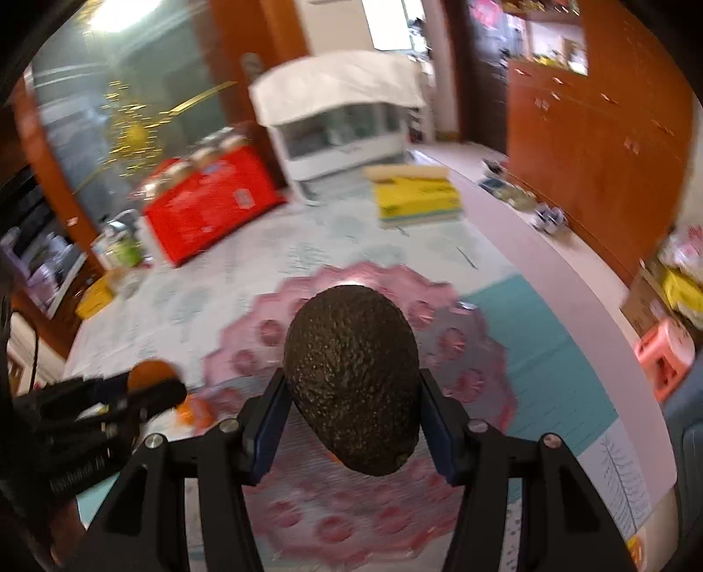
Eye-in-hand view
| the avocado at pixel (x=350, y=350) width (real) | 5 cm |
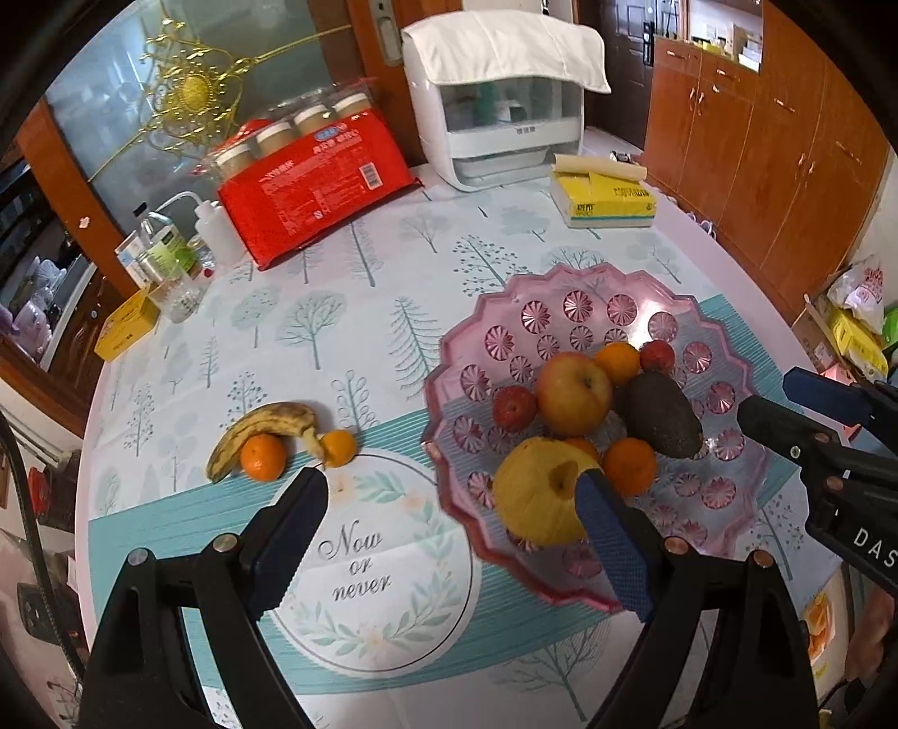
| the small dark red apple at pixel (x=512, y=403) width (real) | 3 cm |
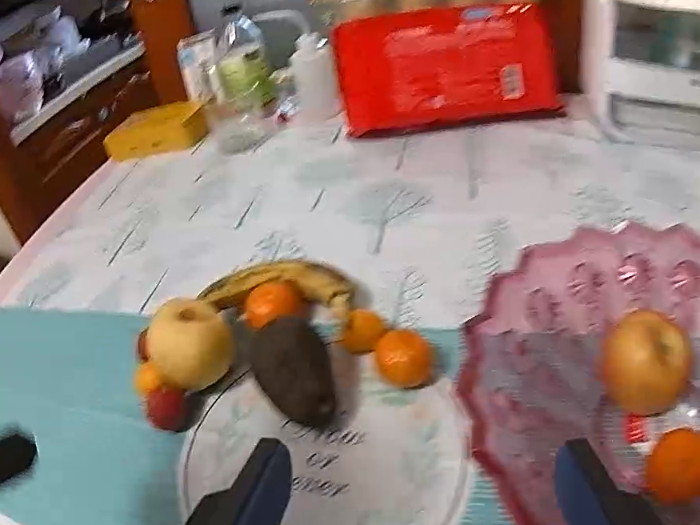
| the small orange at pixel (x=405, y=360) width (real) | 4 cm |
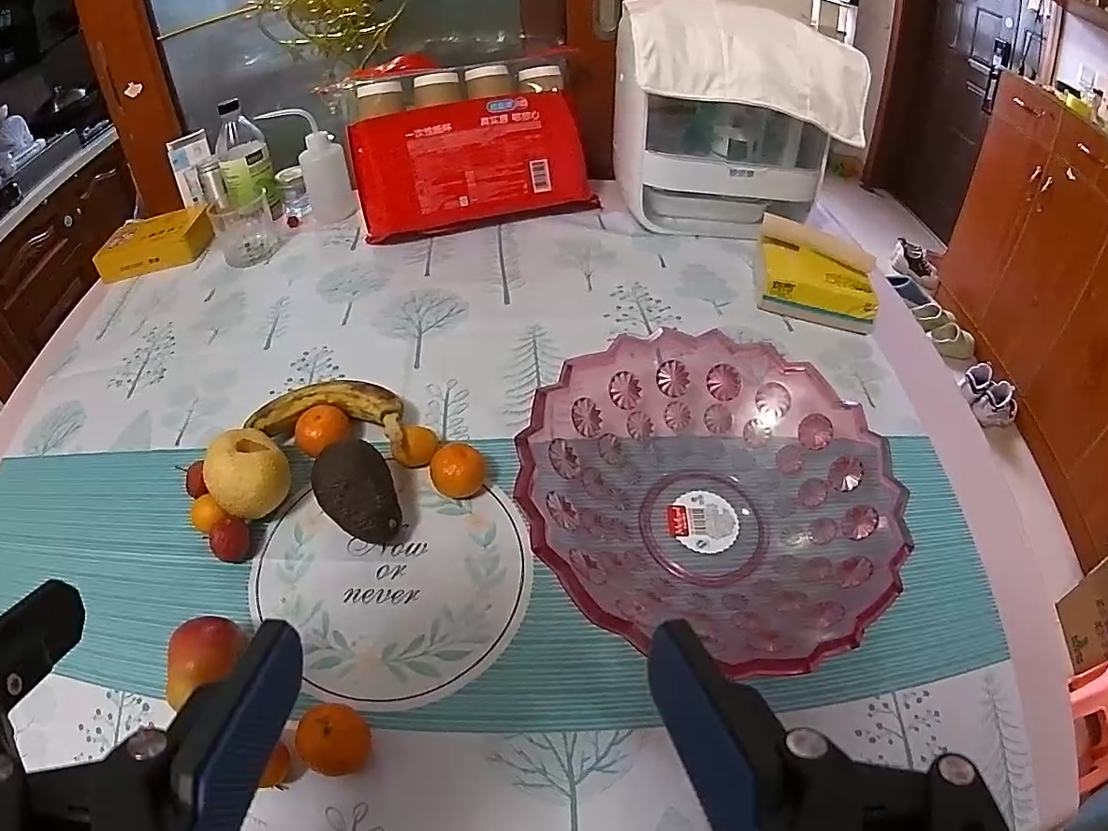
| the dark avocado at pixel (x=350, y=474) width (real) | 5 cm |
